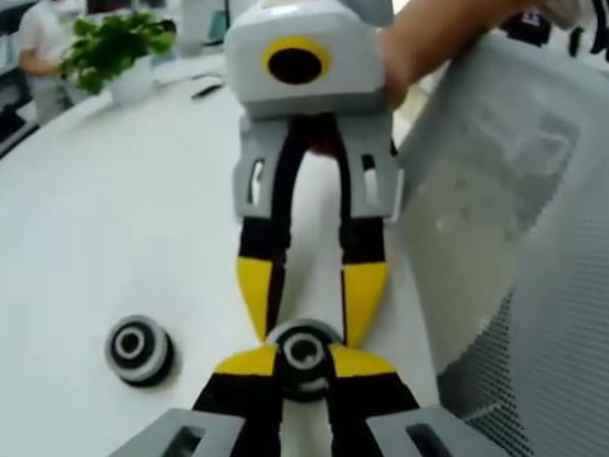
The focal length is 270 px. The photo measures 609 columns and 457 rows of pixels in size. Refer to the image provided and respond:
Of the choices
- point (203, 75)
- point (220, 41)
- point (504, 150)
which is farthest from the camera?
point (220, 41)

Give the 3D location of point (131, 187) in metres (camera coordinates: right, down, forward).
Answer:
(-0.201, -0.046, 0.264)

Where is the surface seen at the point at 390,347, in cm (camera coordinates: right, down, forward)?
(5.1, 7.0, 14.3)

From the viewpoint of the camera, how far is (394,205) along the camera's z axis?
130 mm

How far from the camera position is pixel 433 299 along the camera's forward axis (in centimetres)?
17.6

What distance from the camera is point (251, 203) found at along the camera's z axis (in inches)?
5.78

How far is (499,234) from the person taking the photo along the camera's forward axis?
0.150 meters

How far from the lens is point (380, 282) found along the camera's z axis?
12.8 centimetres

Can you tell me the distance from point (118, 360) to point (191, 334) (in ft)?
0.163

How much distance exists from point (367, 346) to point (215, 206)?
0.173m

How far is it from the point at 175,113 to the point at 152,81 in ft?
1.086

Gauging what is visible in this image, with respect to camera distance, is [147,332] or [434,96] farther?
[434,96]

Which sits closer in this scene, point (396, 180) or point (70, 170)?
point (396, 180)

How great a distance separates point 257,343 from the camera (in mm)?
146

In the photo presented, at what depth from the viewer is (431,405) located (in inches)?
4.46

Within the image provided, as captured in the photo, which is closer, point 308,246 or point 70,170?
point 308,246

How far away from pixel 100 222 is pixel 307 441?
0.266 m

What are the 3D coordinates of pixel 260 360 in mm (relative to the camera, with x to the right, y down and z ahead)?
(-16, 49, 90)

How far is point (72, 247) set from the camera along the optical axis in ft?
0.632

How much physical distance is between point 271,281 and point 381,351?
0.249 feet

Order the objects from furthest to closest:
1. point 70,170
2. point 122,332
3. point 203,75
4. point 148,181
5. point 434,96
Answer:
point 203,75 > point 70,170 > point 148,181 > point 434,96 > point 122,332

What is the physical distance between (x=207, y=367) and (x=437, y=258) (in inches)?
7.11

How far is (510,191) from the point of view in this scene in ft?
0.472
